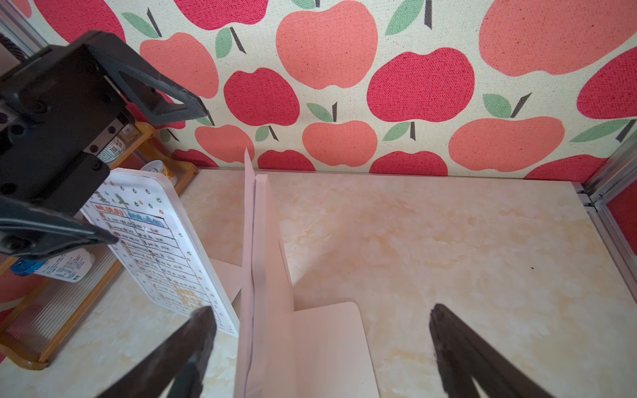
What's the distance between the gripper's fingertips and the white stand at [326, 333]? Round it.
33 cm
